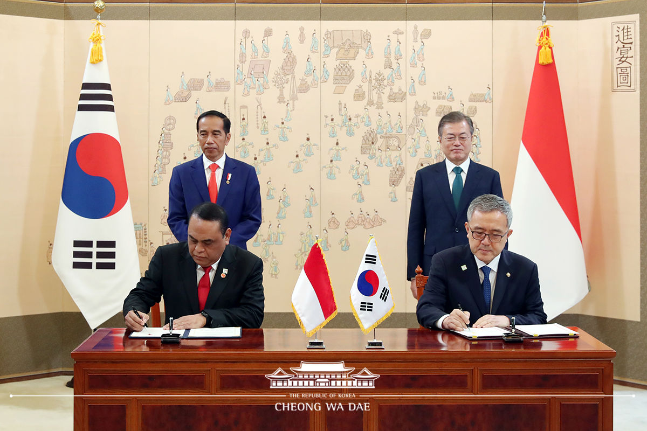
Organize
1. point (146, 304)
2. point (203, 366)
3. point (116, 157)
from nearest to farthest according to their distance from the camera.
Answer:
point (203, 366) < point (146, 304) < point (116, 157)

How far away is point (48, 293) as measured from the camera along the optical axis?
531cm

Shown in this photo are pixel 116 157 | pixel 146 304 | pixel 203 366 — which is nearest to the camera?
pixel 203 366

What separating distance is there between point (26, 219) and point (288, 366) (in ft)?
11.5

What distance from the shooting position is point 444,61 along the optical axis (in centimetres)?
534

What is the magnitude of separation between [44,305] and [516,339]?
3950 mm

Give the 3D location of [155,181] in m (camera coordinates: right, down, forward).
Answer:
(-1.31, -0.27, 5.36)

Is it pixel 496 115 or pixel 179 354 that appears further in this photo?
pixel 496 115

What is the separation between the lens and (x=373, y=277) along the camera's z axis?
2.74 m

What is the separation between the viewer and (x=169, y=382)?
2.43 metres

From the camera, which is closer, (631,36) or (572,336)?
(572,336)

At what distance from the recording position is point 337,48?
5344 millimetres

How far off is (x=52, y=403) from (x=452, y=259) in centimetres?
302

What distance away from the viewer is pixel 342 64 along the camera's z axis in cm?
535

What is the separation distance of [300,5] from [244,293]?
119 inches

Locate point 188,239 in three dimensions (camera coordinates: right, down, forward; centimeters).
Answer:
(-60, 11, 304)

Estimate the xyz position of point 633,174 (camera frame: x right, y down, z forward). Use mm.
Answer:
(2261, -301, 5000)

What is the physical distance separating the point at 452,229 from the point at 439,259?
0.89m

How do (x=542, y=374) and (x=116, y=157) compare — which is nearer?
(x=542, y=374)

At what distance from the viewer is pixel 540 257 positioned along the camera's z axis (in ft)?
16.2

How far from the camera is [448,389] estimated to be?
2.45m

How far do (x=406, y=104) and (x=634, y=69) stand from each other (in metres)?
1.67

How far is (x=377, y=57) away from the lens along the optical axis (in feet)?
17.6
